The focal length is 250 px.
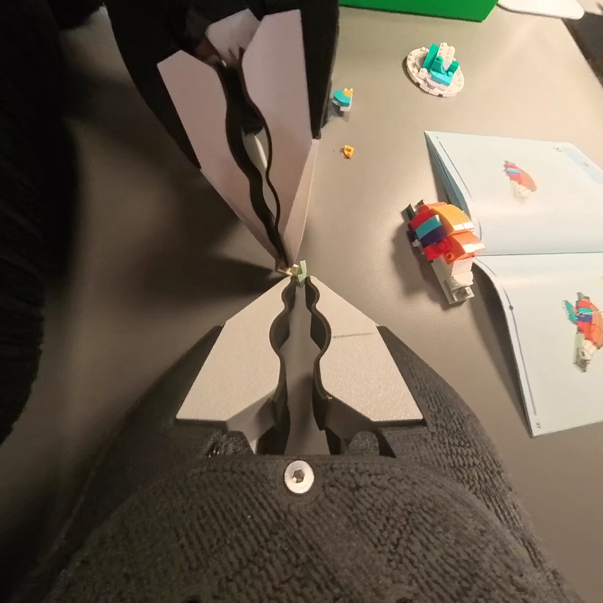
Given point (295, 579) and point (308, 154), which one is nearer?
point (295, 579)

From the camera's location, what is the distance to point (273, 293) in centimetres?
11.6

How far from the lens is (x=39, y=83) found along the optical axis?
12.7cm

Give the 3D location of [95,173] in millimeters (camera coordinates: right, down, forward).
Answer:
(-131, -81, 160)

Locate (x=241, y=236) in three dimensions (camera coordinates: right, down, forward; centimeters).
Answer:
(-3.9, -4.2, 16.4)

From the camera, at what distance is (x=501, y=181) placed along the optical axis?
0.210 m

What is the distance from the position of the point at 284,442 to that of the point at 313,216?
14.4cm

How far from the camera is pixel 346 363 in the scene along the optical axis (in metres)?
0.080

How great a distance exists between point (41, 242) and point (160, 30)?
3.91 inches

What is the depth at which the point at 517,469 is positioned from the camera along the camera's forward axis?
0.148 m

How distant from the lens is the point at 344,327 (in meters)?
0.095

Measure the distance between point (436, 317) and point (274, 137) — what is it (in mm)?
145

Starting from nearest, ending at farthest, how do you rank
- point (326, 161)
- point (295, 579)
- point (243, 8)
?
point (295, 579) < point (243, 8) < point (326, 161)

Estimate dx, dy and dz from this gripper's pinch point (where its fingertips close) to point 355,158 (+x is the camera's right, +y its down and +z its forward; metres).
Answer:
(0.043, -0.102, 0.051)

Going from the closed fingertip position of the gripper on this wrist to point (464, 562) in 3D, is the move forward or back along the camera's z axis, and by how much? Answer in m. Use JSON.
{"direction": "back", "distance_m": 0.113}

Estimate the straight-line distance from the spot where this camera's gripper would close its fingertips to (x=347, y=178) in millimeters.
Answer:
99

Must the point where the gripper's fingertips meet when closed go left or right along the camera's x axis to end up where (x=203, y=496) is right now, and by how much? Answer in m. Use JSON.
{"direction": "left", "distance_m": 0.018}

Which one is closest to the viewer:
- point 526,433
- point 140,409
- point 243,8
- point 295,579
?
point 295,579

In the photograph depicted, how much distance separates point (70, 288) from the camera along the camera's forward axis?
0.448 feet

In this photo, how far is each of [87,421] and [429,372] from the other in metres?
0.151

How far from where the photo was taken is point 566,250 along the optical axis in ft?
0.686

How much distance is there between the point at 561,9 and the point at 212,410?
0.656m

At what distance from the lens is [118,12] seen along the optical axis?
0.098 metres

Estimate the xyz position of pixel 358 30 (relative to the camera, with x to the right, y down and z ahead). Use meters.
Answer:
(0.058, -0.279, 0.261)

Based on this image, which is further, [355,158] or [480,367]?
[355,158]

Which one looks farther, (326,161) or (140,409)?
(326,161)

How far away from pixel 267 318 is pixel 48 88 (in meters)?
0.183
